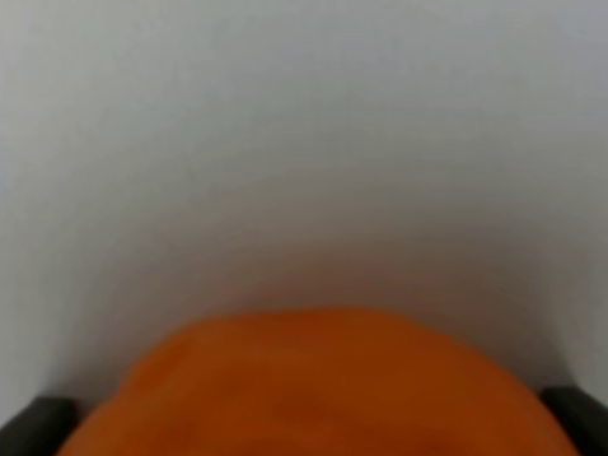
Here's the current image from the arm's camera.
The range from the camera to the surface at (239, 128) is 4 in.
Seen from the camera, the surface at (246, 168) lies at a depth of 4 in.
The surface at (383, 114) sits 4 in from the camera.
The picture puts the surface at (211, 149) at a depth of 4 in.
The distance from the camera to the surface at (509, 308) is 5 in.
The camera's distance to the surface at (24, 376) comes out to 5 in.
